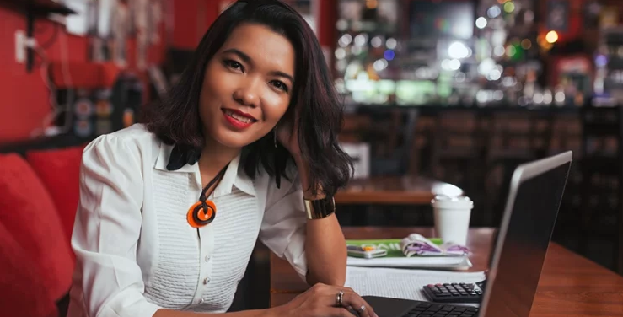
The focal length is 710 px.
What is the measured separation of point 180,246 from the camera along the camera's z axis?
125cm

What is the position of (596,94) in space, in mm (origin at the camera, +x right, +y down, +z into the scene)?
(3782, -845, 9388)

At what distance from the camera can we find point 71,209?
8.08ft

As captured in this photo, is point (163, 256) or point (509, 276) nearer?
point (509, 276)

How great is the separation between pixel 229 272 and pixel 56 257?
87 centimetres

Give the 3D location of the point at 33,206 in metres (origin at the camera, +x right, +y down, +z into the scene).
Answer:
(-0.76, 0.13, 1.95)

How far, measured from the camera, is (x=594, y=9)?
32.9 feet

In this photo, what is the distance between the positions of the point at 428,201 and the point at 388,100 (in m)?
5.22

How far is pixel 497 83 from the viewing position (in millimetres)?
9665

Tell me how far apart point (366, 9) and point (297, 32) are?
9.02 metres

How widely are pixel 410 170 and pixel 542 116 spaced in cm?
161

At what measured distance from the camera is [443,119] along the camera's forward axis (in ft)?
20.0

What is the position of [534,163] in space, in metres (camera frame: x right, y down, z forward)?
(0.24, 0.00, 0.75)

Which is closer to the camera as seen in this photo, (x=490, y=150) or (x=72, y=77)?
(x=72, y=77)

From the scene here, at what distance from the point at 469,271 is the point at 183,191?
0.61 m

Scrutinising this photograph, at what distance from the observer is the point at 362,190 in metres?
2.72

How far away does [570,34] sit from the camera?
1050 cm

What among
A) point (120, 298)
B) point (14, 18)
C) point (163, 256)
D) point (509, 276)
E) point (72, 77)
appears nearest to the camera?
point (509, 276)

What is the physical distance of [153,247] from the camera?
3.99ft

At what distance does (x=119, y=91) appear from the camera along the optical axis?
3798mm

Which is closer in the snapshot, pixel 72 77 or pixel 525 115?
pixel 72 77

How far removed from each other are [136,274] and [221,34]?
443 mm

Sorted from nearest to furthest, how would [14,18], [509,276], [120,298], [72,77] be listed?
[509,276], [120,298], [14,18], [72,77]
